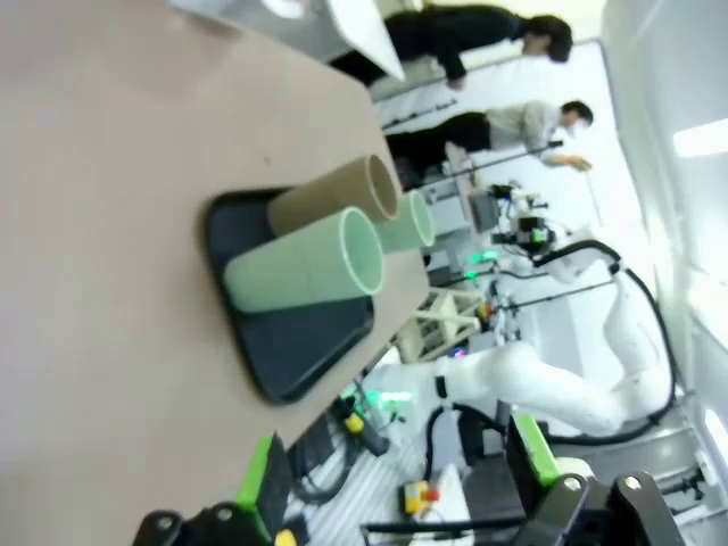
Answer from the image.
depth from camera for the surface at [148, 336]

33.6 centimeters

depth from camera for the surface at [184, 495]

31.7 centimeters

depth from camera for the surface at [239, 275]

43.0 centimeters

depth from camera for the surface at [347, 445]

84.0 centimeters

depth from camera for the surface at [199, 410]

36.6 centimeters

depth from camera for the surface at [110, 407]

28.2 centimeters

